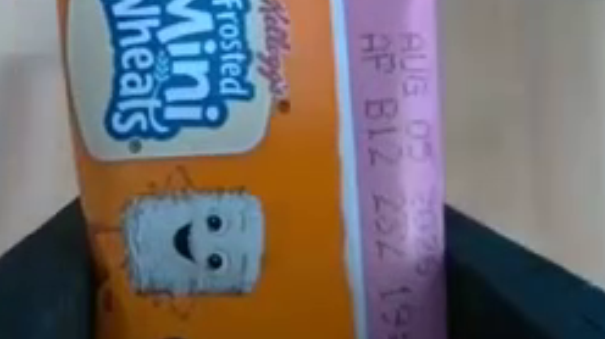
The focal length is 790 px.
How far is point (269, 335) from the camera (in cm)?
7.7
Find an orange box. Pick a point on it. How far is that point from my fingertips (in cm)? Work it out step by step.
Where the fingertips would meet: at (265, 220), depth ≈ 10.9 cm
Orange box: at (252, 35), depth ≈ 7.7 cm
Forward = object depth − fingertip depth = 7.7 − 10.9 = -3.2 cm
Right of the fingertips ≈ -0.4 cm
Down from the fingertips ≈ -2.3 cm
Distance = √(forward² + right² + down²) = √((-3.2)² + (-0.4)² + (-2.3)²) = 4.0 cm
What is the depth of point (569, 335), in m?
0.07
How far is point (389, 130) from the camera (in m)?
0.08
